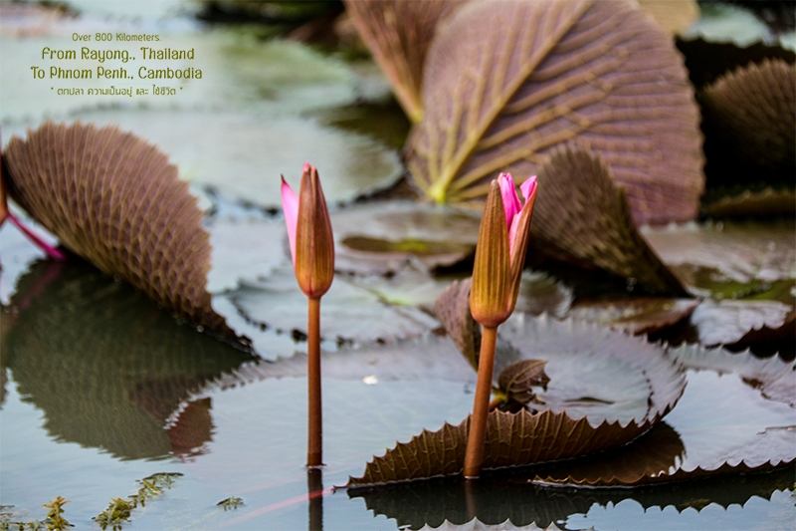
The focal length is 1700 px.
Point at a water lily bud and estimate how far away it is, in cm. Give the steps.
Location: (501, 249)
Edges: (488, 325), (513, 179)
Apparent size = √((513 − 488)² + (325 − 179)²) = 148 px
True size ≈ 7.4 cm
Distance = focal length × true size / apparent size = 1700 × 7.4 / 148 = 85.0 cm
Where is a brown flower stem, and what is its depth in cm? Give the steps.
Location: (314, 387)
Edges: (310, 297), (314, 464)
Apparent size = √((314 − 310)² + (464 − 297)²) = 167 px
True size ≈ 8.9 cm
Distance = focal length × true size / apparent size = 1700 × 8.9 / 167 = 90.6 cm
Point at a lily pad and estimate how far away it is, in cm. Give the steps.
Location: (557, 409)
Edges: (348, 484), (671, 359)
Apparent size = √((671 − 348)² + (484 − 359)²) = 346 px
True size ≈ 20.1 cm
Distance = focal length × true size / apparent size = 1700 × 20.1 / 346 = 98.8 cm
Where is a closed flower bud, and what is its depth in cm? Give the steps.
Location: (309, 234)
Edges: (304, 164), (317, 297)
Apparent size = √((317 − 304)² + (297 − 164)²) = 134 px
True size ≈ 6.8 cm
Distance = focal length × true size / apparent size = 1700 × 6.8 / 134 = 86.3 cm
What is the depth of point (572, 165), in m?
1.18
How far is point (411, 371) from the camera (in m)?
1.06
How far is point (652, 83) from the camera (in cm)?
141.3
